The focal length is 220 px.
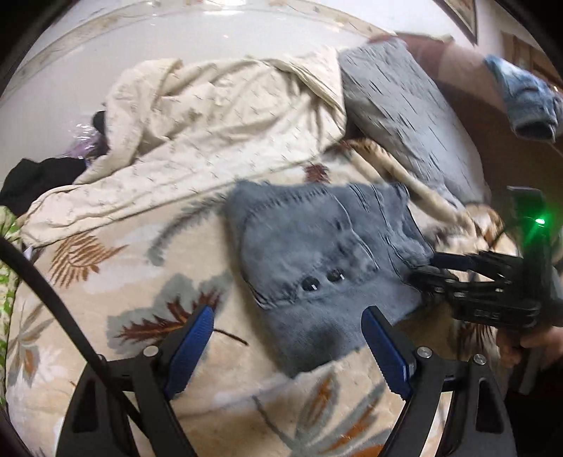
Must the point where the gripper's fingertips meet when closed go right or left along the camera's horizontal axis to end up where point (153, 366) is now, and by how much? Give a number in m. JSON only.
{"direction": "left", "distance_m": 0.048}

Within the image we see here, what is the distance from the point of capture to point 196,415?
119mm

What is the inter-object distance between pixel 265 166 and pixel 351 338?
354mm

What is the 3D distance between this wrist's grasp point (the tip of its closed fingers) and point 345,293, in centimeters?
5.8

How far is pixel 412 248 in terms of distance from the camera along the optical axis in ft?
0.731

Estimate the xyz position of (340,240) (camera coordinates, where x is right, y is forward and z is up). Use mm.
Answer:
(51, 194, 6)

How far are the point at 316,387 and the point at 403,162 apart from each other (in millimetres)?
502

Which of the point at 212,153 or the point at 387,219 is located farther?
the point at 212,153

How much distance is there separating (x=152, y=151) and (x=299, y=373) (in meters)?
0.458

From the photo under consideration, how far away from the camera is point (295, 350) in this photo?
142mm

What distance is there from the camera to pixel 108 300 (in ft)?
0.591

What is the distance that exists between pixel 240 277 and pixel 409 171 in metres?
0.452

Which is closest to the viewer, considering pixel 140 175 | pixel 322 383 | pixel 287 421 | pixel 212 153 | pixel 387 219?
pixel 287 421

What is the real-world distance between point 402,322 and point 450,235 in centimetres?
21.3

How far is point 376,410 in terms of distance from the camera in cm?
13.1

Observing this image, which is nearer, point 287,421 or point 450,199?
point 287,421

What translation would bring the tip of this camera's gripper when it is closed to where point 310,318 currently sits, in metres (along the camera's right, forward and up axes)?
(0.019, 0.019, -0.017)

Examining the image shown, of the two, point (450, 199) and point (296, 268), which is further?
point (450, 199)

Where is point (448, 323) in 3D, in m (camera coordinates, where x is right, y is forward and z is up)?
(0.192, 0.189, -0.091)

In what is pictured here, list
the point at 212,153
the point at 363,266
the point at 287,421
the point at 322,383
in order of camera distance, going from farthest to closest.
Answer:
the point at 212,153 > the point at 363,266 > the point at 322,383 > the point at 287,421

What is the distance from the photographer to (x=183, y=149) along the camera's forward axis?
0.375 meters

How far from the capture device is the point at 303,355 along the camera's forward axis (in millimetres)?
139

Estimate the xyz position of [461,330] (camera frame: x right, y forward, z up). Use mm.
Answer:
(216, 183, -103)

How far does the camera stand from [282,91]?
460 millimetres

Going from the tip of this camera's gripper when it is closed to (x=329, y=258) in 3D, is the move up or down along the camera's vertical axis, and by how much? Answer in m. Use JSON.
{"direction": "up", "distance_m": 0.024}

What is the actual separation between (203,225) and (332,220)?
0.180m

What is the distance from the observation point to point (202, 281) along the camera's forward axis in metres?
0.221
